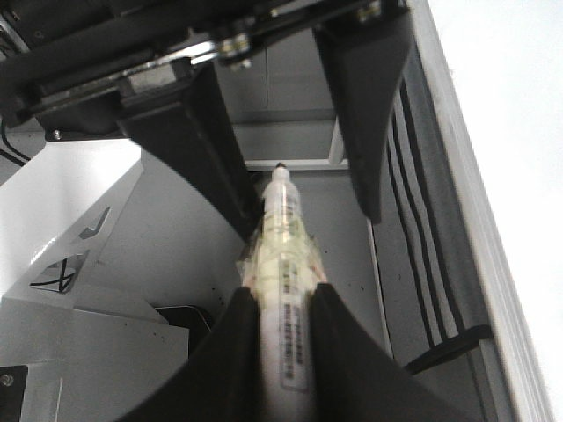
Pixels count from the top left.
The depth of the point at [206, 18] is 10.2 centimeters.
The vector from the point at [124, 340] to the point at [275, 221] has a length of 61.6 centimeters.
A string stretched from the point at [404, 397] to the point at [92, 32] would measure 10.4 centimeters.
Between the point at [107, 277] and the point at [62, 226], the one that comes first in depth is the point at [62, 226].
